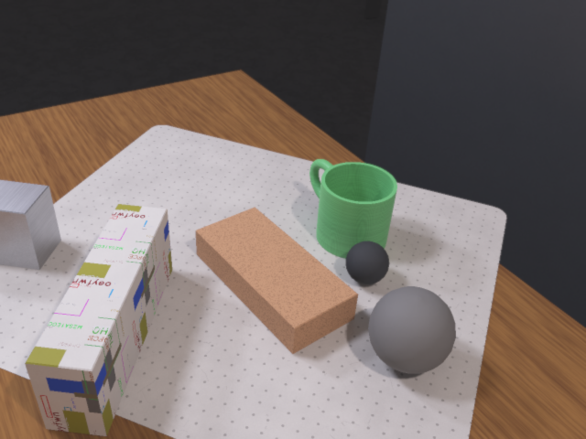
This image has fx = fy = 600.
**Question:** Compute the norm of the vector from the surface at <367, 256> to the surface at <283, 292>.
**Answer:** about 9cm

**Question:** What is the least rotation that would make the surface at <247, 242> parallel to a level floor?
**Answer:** about 0°

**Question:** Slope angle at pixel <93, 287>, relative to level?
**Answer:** about 0°

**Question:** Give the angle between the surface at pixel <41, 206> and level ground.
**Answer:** about 90°

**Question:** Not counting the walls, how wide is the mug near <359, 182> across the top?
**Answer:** about 7cm

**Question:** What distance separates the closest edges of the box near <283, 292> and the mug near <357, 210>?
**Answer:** about 4cm

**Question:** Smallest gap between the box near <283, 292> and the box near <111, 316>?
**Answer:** about 3cm

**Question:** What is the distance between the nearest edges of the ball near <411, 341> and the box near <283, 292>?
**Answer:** about 2cm

